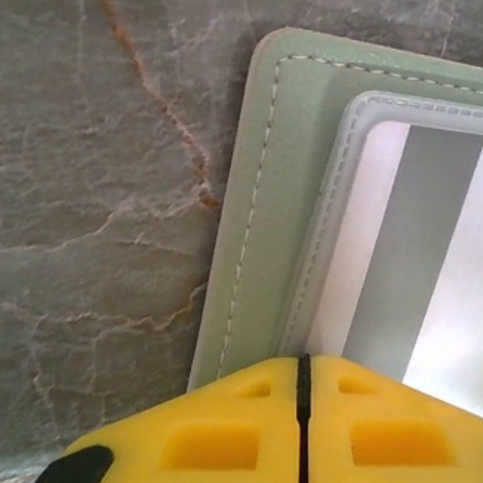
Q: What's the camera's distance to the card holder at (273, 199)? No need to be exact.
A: About 3 inches.
